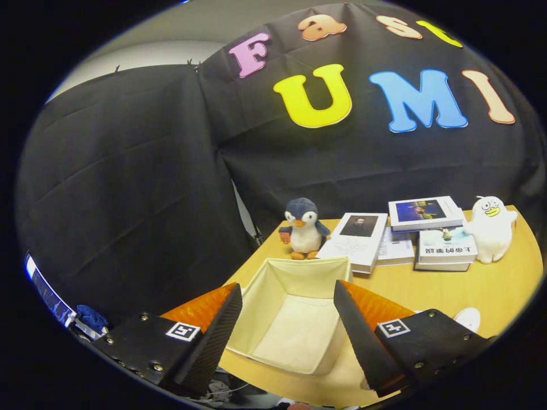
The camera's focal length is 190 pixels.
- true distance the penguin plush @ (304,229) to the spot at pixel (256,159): 0.58 m.
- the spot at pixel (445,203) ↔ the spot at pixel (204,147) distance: 1.14 m.
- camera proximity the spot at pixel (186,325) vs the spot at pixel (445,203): The spot at pixel (186,325).
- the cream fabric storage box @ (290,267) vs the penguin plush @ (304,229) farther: The penguin plush.
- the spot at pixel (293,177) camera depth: 0.93 m.
